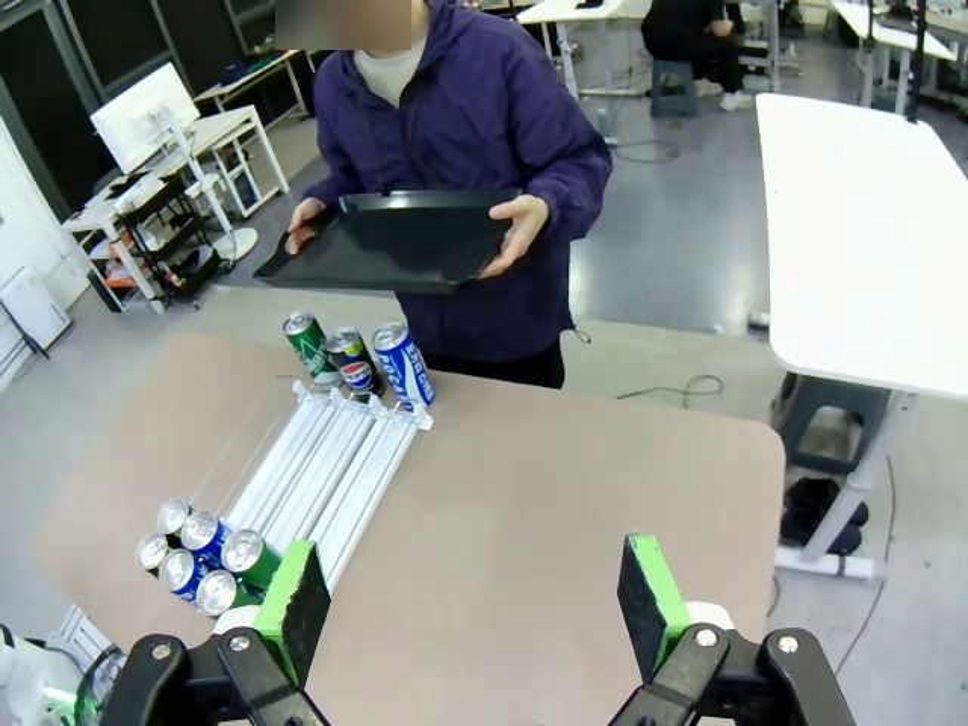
* **the blue can at (x=398, y=354) grip opening (millimetres):** 53
